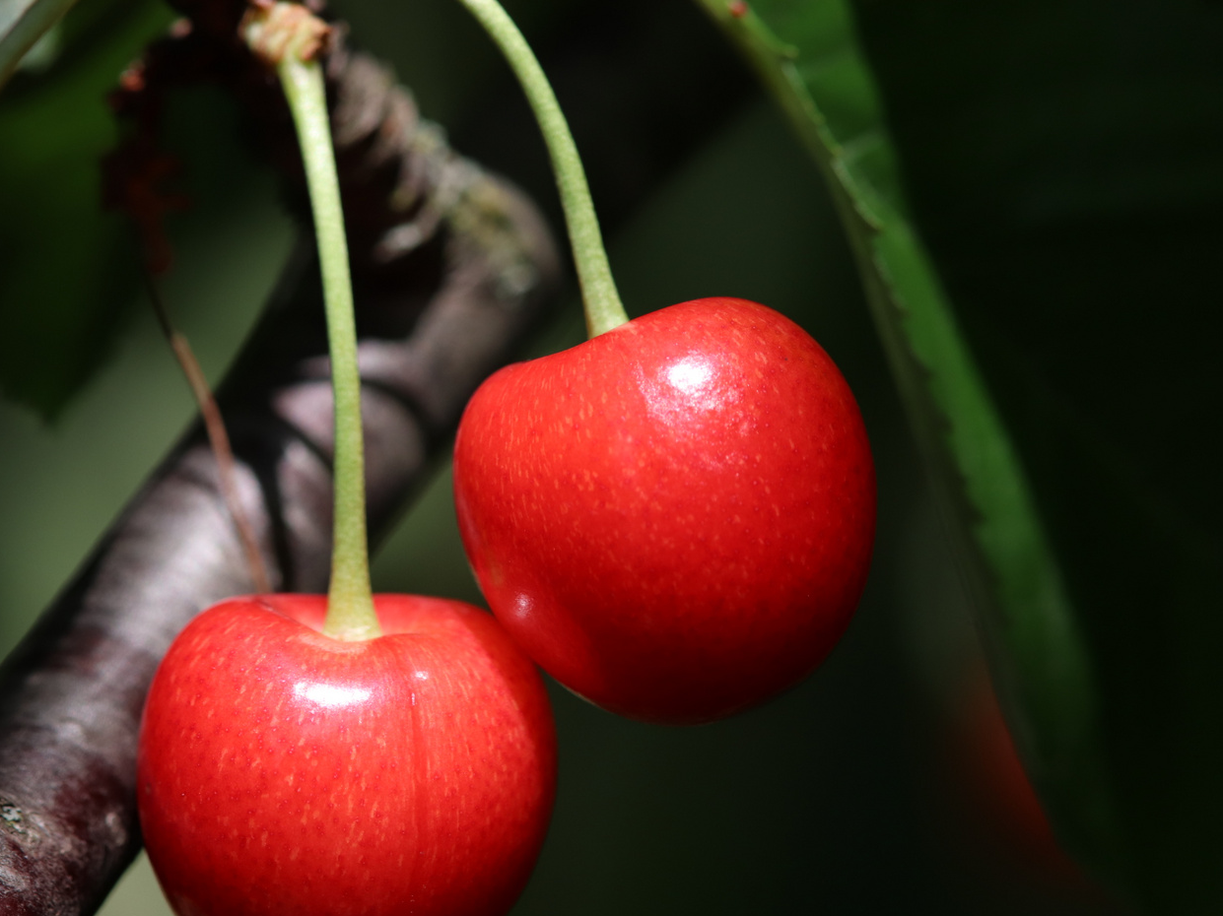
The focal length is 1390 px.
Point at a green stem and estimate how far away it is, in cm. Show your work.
Pixel: (344, 360)
Opposite edges: (310, 64), (358, 638)
Apparent size = sqrt((358 - 310)^2 + (638 - 64)^2) = 576 px
Real size ≈ 3.2 cm
Distance = focal length * real size / apparent size = 1390 * 3.2 / 576 = 7.7 cm
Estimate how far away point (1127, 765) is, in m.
0.069
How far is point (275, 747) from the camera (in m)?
0.069
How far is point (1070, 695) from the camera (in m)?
0.069
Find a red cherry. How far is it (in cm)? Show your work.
Pixel: (342, 790)
Opposite edges: (144, 837), (553, 739)
Apparent size = sqrt((553 - 144)^2 + (837 - 739)^2) = 421 px
Real size ≈ 2.1 cm
Distance = focal length * real size / apparent size = 1390 * 2.1 / 421 = 6.9 cm
